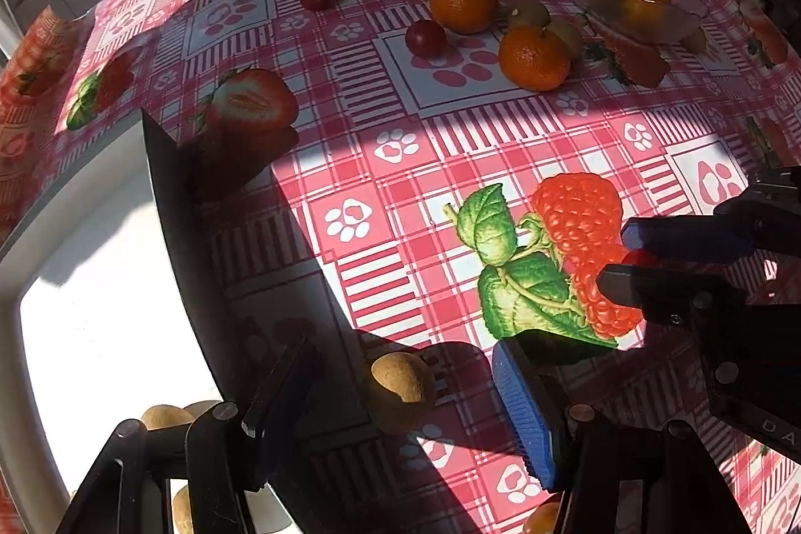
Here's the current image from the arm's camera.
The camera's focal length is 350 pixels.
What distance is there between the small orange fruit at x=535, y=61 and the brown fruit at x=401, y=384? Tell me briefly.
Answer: Just about 14.8 cm.
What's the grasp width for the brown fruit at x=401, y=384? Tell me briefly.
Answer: The brown fruit at x=401, y=384: about 2.1 cm.
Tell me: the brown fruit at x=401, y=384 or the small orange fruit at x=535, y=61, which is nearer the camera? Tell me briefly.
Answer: Looks like the brown fruit.
